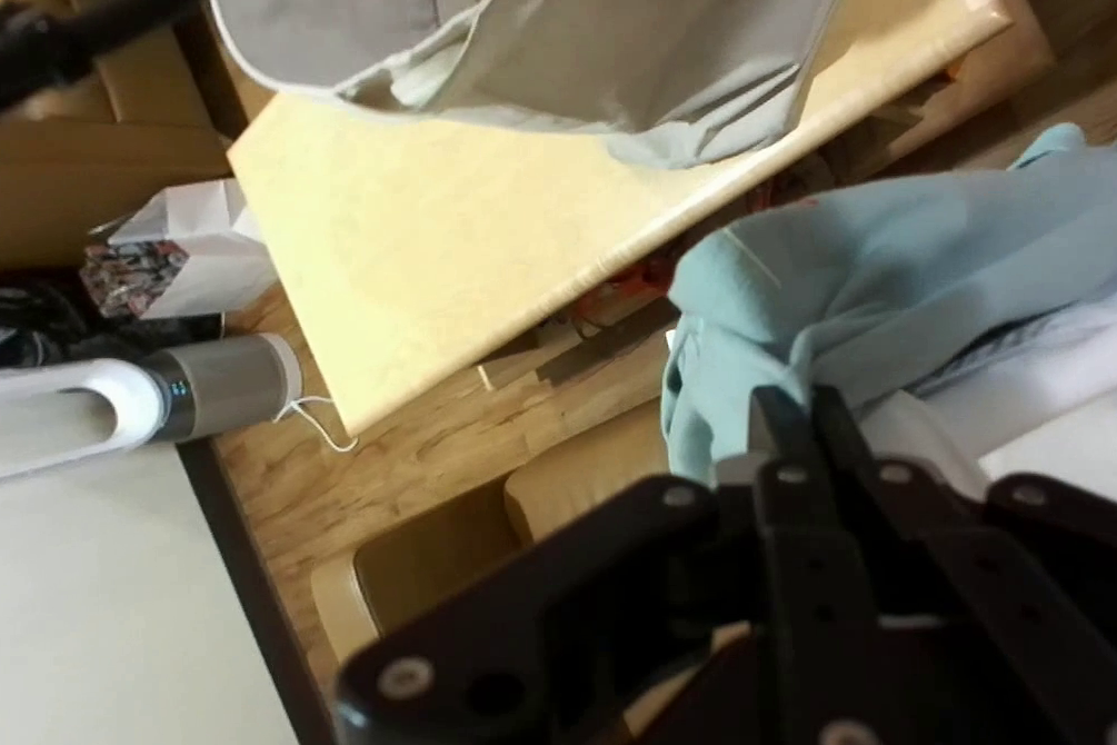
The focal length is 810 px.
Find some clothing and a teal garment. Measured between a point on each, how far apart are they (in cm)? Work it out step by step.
Clothing: pixel (652, 55), depth ≈ 64.4 cm
Teal garment: pixel (840, 291), depth ≈ 17.7 cm
Gap across the image ≈ 23.2 cm
Depth gap = 64.4 - 17.7 = 46.7 cm
Straight-line distance = sqrt(gap across the image^2 + depth gap^2) = sqrt(23.2^2 + 46.7^2) = 52.1 cm
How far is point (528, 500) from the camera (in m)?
1.09
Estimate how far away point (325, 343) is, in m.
1.24
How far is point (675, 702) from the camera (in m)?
0.09
